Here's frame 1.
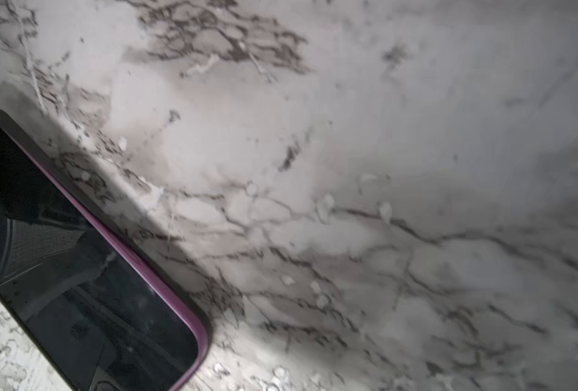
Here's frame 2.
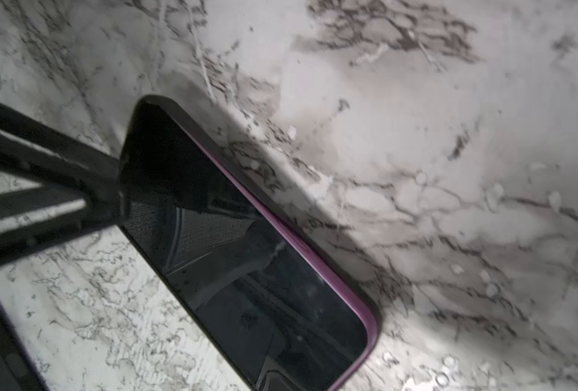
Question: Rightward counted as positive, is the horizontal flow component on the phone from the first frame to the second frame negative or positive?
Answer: Positive

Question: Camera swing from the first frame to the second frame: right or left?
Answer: Left

